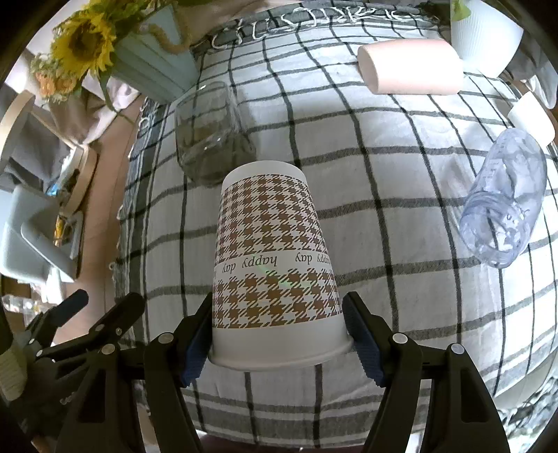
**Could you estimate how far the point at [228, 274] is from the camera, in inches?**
3.2 in

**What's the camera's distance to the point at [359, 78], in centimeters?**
18.8 cm

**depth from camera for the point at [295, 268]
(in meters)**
0.080 m

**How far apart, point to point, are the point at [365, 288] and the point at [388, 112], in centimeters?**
17.1 cm

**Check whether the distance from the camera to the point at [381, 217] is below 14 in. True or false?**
true

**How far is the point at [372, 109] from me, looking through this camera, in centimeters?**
17.4 cm

